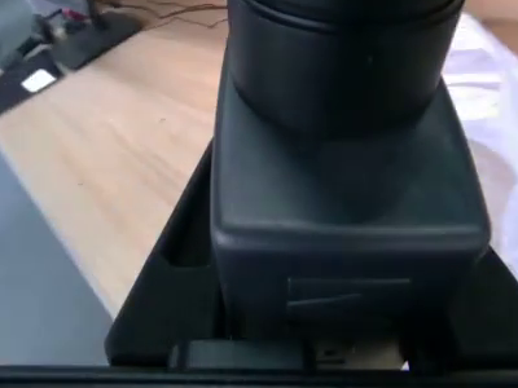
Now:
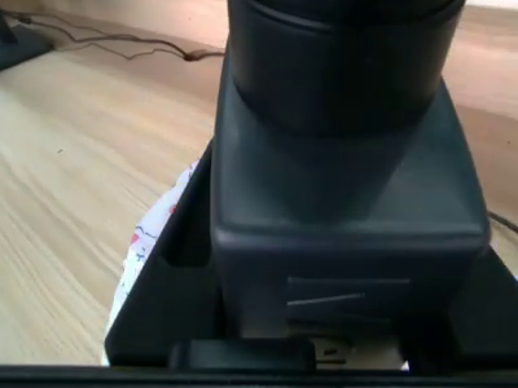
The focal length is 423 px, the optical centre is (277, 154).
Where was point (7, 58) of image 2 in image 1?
[103, 44]
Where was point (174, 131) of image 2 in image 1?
hidden
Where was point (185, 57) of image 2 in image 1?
hidden
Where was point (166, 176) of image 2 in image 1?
hidden
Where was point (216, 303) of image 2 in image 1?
on the gripper
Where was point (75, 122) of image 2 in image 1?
[171, 92]
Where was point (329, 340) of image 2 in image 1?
on the gripper
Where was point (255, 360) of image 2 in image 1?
on the gripper
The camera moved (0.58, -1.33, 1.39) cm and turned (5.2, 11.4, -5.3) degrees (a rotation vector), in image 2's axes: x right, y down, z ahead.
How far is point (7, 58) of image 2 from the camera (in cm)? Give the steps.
Same point in image 1: (103, 44)
Lens distortion: small
With the camera's turn undone = (103, 44) rotated by (-5.2, -11.4, 5.3) degrees = (10, 54)
Parallax in y = 54 - 58 = -4 px, too small to triangulate
Depth ~ 80.7 cm
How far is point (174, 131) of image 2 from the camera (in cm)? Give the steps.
Same point in image 1: hidden, so can't triangulate
Depth ~ 54.6 cm
